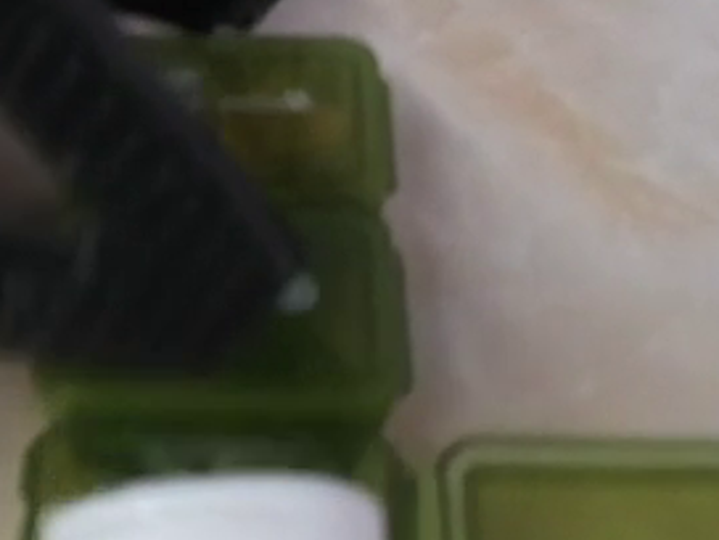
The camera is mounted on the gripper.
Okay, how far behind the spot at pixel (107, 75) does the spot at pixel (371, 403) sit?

About 4.2 centimetres

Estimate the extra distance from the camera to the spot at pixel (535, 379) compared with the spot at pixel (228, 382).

About 3.3 centimetres

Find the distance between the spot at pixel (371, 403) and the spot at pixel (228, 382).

About 1.5 centimetres

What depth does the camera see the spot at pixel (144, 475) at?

About 13.6 centimetres

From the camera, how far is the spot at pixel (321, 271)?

About 15.1 centimetres

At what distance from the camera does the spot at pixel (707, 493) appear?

About 14.2 centimetres

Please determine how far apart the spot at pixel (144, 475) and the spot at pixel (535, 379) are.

About 5.9 centimetres

